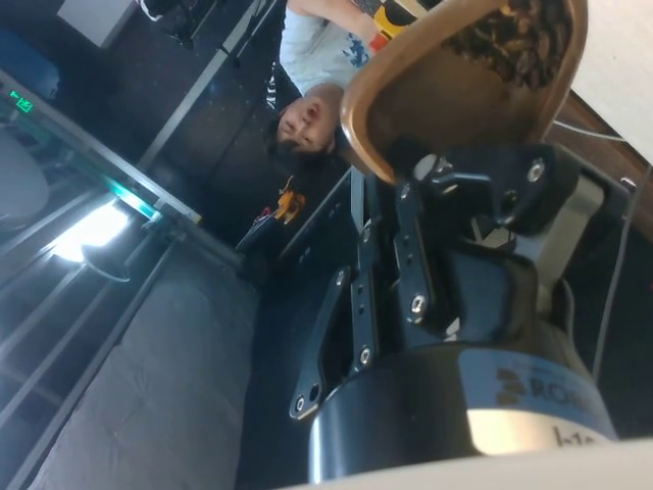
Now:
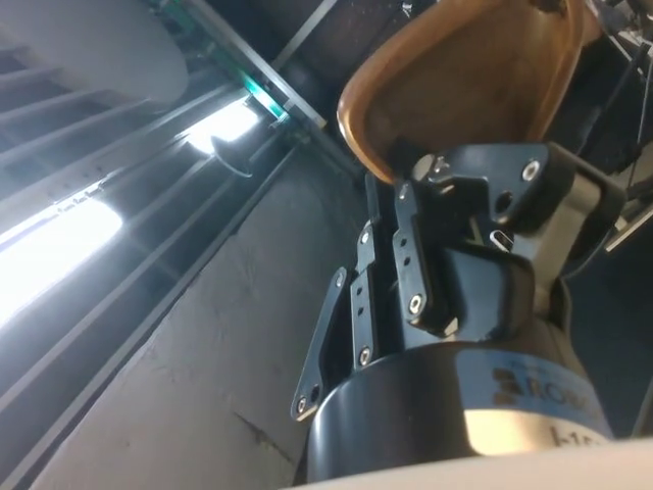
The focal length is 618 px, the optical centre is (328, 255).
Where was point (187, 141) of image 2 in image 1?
[54, 253]
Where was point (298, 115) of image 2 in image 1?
[171, 213]
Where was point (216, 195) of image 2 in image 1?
[94, 305]
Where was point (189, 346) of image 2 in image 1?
[83, 477]
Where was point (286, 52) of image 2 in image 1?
[150, 153]
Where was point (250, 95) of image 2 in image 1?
[117, 198]
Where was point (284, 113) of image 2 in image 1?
[155, 213]
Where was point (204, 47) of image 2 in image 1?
[62, 156]
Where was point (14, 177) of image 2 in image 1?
out of view
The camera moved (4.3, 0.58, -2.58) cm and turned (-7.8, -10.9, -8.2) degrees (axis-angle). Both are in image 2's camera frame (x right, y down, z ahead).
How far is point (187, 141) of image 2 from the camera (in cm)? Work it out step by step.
In image 1: (54, 253)
Lens distortion: small
Corrected for the turn = (54, 253) rotated by (7.8, 10.9, 8.2) degrees = (191, 142)
Shift in x = 191 − 187 = 4 px, too small to triangulate
Depth by eye ≈ 362.6 cm
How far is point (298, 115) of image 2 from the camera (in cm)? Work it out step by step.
In image 1: (171, 213)
Lens distortion: small
Corrected for the turn = (171, 213) rotated by (7.8, 10.9, 8.2) degrees = (303, 116)
Shift in x = 303 − 298 = 5 px, too small to triangulate
Depth by eye ≈ 469.2 cm
